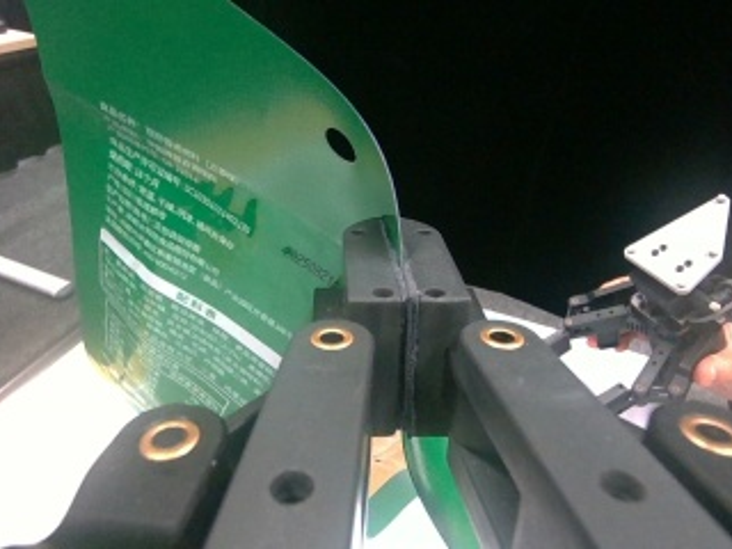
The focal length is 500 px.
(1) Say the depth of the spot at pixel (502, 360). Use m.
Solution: Its depth is about 0.071 meters.
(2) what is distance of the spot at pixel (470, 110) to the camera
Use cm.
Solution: I'd estimate 93.9 centimeters.
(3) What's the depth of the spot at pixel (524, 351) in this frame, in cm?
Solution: 7.4 centimeters or so.
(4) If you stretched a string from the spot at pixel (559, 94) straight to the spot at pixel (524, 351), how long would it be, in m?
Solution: roughly 0.930 meters
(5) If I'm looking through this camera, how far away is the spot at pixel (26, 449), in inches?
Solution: About 15.6 inches from the camera.
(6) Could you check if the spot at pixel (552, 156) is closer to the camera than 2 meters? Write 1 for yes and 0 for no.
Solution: 1
